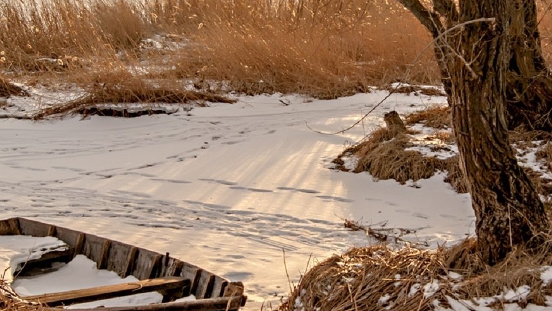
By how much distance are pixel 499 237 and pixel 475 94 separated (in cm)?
91

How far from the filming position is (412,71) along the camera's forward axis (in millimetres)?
10632

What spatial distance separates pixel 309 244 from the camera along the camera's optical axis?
18.2 ft

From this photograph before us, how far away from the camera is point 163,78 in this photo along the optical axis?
427 inches

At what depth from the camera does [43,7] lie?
1331 centimetres

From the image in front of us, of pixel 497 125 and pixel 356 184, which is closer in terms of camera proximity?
pixel 497 125

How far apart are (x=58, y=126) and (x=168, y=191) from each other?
11.9 ft

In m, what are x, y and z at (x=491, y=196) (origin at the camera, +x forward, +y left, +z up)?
(3.77, -1.27, -0.24)

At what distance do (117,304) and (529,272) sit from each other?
2365mm

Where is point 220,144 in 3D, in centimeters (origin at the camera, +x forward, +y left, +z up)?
(868, 71, 15)

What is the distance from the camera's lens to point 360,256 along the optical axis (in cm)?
449

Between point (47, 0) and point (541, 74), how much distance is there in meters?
9.93

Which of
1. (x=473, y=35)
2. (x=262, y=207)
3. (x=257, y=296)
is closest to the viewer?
(x=473, y=35)

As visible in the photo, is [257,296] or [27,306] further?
[257,296]

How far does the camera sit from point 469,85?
11.6ft

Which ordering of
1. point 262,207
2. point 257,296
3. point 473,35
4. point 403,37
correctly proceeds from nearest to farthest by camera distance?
1. point 473,35
2. point 257,296
3. point 262,207
4. point 403,37

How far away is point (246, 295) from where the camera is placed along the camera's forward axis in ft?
14.9

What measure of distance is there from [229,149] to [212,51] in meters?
3.39

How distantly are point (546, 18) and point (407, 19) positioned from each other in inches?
120

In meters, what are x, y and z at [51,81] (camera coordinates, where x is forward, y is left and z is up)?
(11.21, 3.63, 1.22)

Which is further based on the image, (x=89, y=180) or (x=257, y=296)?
(x=89, y=180)

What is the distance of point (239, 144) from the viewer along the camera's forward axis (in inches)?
340

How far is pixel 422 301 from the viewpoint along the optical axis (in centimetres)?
369
